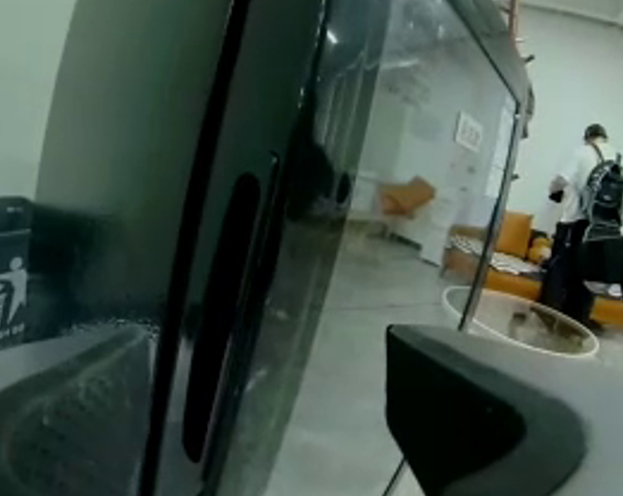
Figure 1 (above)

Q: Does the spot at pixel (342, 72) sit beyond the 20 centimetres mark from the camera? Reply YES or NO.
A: NO
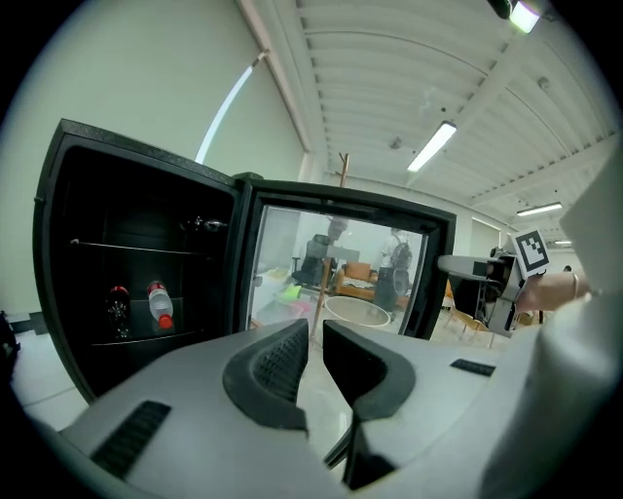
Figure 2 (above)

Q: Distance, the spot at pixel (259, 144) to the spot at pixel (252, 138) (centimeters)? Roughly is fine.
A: 12
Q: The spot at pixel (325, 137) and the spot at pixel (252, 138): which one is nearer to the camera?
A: spot at pixel (252, 138)
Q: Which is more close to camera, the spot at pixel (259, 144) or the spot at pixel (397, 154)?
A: spot at pixel (259, 144)
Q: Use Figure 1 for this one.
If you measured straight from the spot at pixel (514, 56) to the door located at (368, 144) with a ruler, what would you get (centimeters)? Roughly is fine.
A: 25
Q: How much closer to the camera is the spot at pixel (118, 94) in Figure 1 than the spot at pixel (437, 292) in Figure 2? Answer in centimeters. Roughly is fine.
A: 3
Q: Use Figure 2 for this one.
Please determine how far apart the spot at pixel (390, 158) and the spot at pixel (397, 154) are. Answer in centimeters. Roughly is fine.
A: 19
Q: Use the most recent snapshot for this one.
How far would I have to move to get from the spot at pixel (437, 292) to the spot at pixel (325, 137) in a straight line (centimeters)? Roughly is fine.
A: 303
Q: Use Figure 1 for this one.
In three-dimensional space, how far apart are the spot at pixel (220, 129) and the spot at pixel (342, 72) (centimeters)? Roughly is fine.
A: 5
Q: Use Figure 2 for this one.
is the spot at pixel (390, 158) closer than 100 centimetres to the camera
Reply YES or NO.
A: NO
